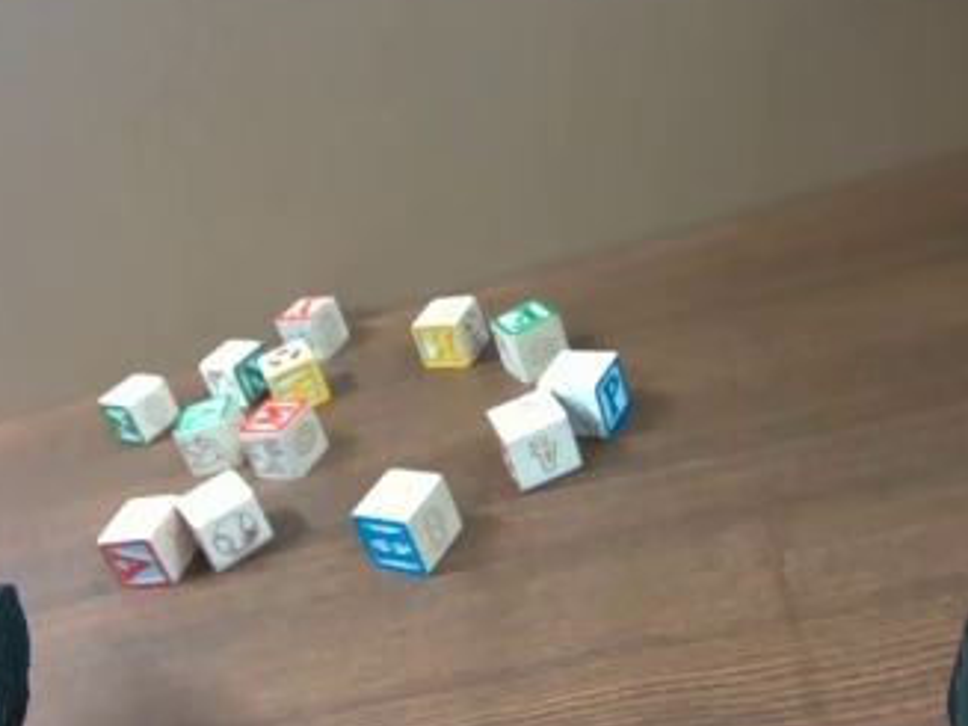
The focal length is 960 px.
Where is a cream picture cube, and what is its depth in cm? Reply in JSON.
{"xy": [220, 508], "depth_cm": 43.6}
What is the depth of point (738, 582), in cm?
34.3
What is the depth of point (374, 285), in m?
0.64
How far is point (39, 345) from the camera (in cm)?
65.5
